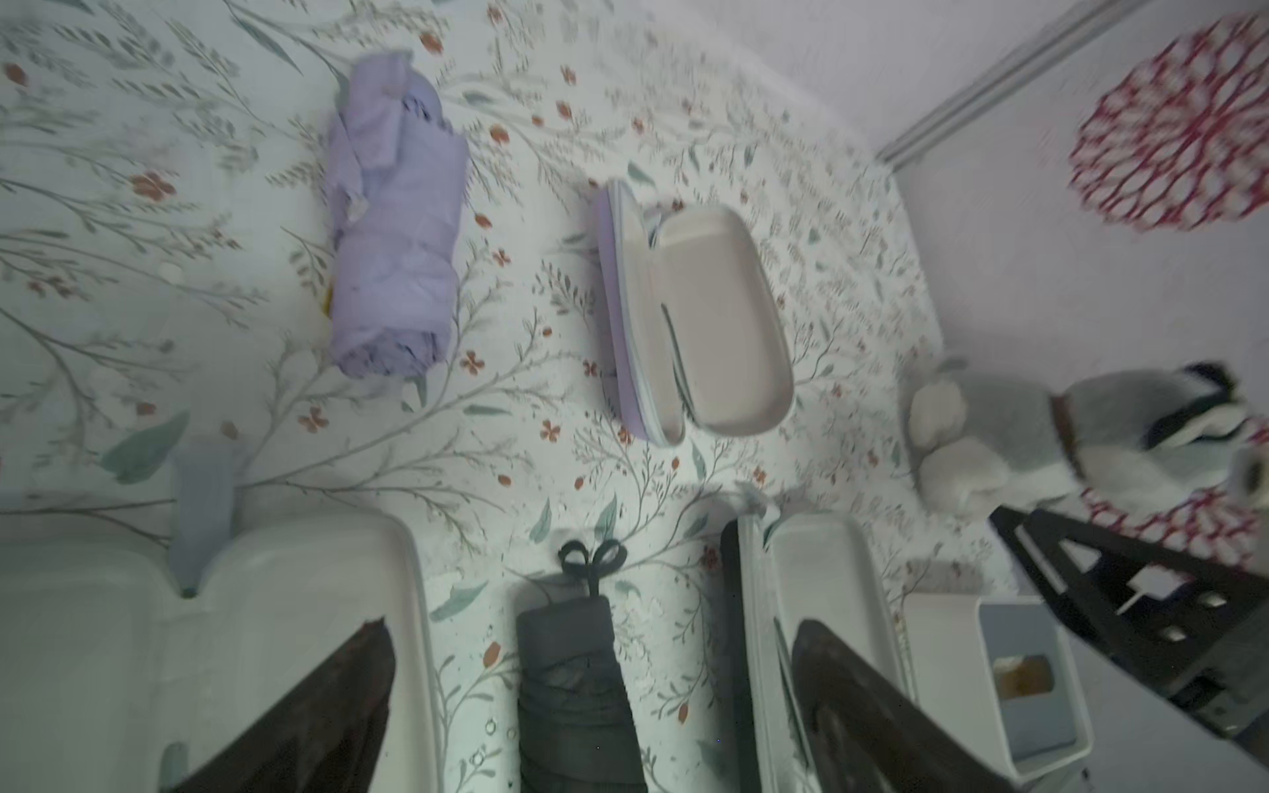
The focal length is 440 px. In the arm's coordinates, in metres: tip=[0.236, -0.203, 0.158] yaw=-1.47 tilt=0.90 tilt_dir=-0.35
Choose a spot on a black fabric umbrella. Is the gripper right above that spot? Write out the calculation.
Black fabric umbrella: pixel (579, 741)
Where the gripper would land: (456, 586)
Offset right in the picture ~ 0.058 m
Offset up in the picture ~ -0.065 m
Picture right, in the arm's axes = (cos(yaw), sin(yaw)) = (cos(-1.47), sin(-1.47)) = (0.101, -0.995)
Picture up, in the arm's axes = (-sin(yaw), cos(yaw)) = (0.995, 0.101)
Move = offset right * picture right + offset up * picture up = 0.058 * (0.101, -0.995) + (-0.065) * (0.995, 0.101) = (-0.059, -0.064) m
Target = tip + move = (0.236, -0.203) + (-0.059, -0.064) = (0.177, -0.267) m
Distance to move = sqrt((-0.059)**2 + (-0.064)**2) = 0.087 m
Lined up (within 0.02 m)? 0.087 >= 0.02, so no
